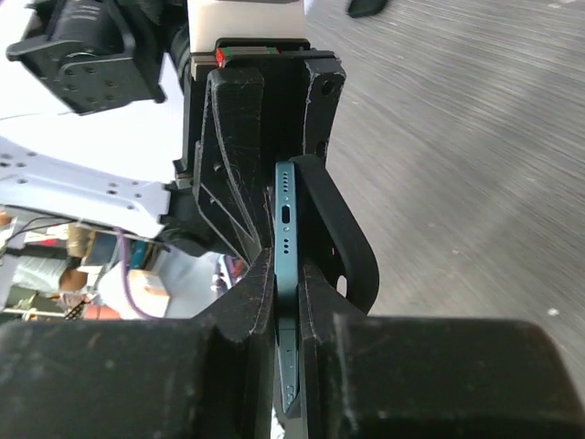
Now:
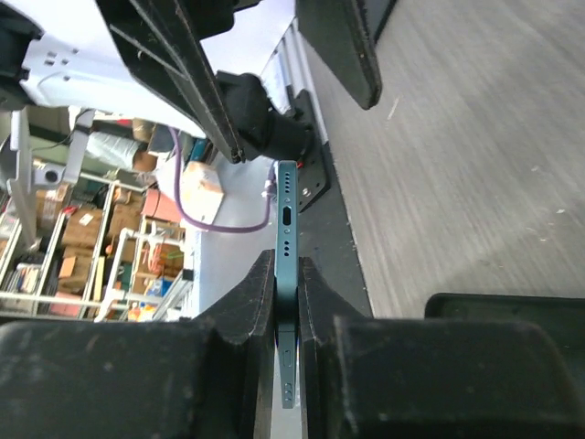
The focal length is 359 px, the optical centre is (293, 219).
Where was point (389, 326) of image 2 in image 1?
on the gripper
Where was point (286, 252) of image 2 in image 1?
moved
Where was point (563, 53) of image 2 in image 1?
[428, 145]
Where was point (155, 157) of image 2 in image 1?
[86, 274]
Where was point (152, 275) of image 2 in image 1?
hidden
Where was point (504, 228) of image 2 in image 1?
[422, 273]
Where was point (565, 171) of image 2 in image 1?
[451, 223]
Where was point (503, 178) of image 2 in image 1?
[412, 236]
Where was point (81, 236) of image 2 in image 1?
out of view
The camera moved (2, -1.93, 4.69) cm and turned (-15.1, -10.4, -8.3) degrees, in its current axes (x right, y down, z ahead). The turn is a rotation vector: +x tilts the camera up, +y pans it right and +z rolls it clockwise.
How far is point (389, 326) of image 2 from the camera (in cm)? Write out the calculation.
Same point in image 1: it moves with the camera, so can't triangulate
Estimated depth ≈ 3.4 cm
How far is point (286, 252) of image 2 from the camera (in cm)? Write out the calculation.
Same point in image 1: it moved, so can't triangulate
Estimated depth ≈ 11.8 cm
